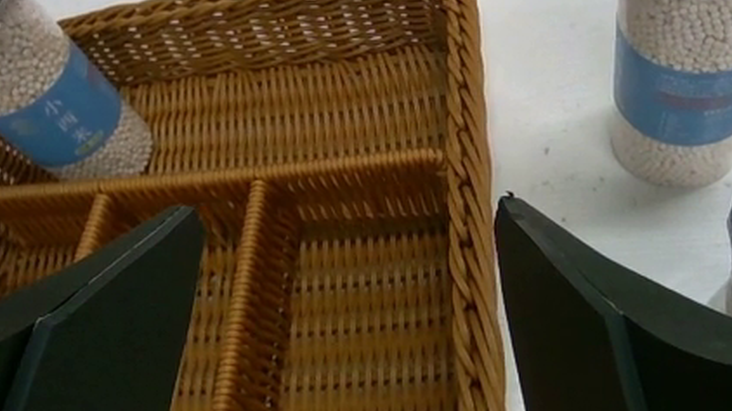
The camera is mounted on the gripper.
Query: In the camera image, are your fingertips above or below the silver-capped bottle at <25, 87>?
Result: Below.
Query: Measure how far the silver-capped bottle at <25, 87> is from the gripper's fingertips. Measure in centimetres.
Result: About 23.4cm.
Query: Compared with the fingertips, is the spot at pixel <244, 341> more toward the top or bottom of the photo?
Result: Bottom.
